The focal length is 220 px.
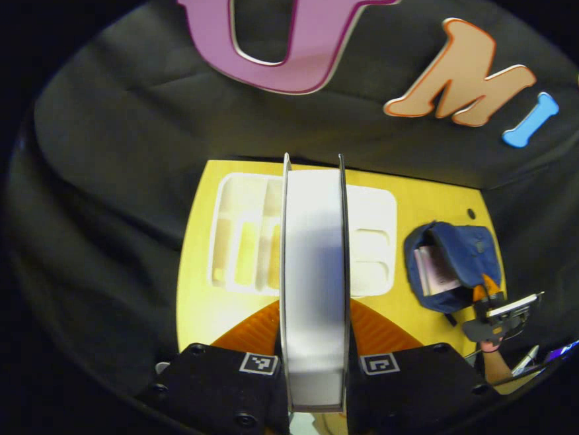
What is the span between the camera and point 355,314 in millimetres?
107

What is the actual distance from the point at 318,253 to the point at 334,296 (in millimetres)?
27

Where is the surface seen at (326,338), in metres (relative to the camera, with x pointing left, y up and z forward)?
(-0.017, -0.070, 0.090)

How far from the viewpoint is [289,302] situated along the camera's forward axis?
10.1 centimetres

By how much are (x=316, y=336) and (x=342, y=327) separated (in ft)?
0.048

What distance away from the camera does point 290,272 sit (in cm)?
10.8

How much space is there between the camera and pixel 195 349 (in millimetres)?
72

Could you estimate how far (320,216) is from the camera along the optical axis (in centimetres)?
11.8

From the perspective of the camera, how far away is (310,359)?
0.086 meters

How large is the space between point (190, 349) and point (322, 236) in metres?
0.095

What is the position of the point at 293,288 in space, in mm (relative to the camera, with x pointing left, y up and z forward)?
(-1, -41, 104)

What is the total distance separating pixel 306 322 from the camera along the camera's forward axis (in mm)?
95

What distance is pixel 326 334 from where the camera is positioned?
91 mm

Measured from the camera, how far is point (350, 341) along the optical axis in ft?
0.275

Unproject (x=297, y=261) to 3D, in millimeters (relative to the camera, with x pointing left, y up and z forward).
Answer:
(-4, -27, 110)
